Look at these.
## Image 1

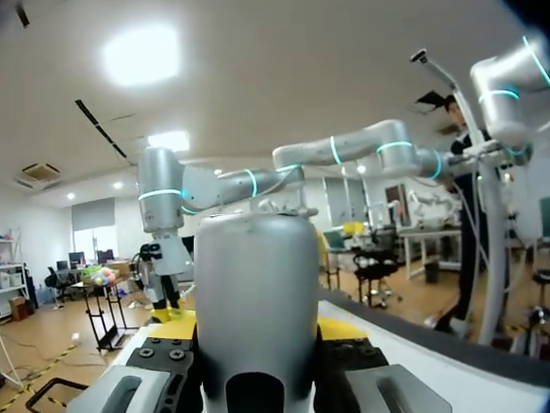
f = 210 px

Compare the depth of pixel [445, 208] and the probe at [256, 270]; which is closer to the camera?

Between pixel [445, 208] and the probe at [256, 270], the lens is nearest to the probe at [256, 270].

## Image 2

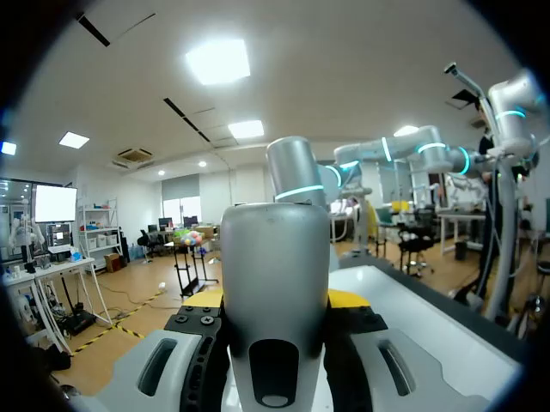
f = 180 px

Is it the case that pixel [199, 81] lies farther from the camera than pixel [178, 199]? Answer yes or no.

No

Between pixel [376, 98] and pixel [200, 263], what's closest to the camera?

In this photo, of pixel [376, 98] and pixel [200, 263], the one closer to the camera is pixel [376, 98].

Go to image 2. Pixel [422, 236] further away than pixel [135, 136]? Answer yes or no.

No

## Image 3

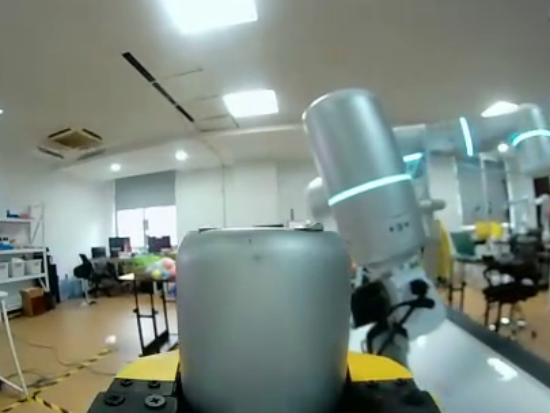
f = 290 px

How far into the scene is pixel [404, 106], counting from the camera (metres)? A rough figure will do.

Relative to the camera, pixel [404, 106] sits at a depth of 3.5 metres.

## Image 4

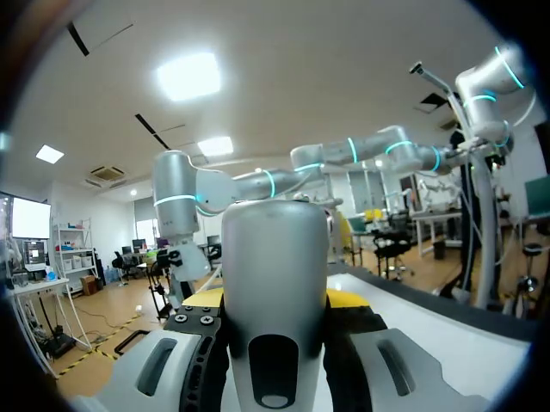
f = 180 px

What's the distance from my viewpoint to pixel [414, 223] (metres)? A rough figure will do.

Pixel [414, 223] lies at roughly 3.5 metres from the camera.

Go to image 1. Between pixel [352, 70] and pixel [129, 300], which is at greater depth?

Between pixel [352, 70] and pixel [129, 300], the greater distance from the camera belongs to pixel [129, 300].

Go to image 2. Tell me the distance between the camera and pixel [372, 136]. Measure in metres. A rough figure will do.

The distance between the camera and pixel [372, 136] comes out to 3.8 metres.

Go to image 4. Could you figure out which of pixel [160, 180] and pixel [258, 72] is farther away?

For pixel [160, 180] versus pixel [258, 72], the deeper object is pixel [258, 72].

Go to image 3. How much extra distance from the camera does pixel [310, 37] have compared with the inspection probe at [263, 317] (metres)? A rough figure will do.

The difference in camera distance, pixel [310, 37] minus the inspection probe at [263, 317], is 2.1 metres.

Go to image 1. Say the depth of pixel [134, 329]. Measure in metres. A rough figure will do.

The distance from the camera to pixel [134, 329] is 1.9 metres.

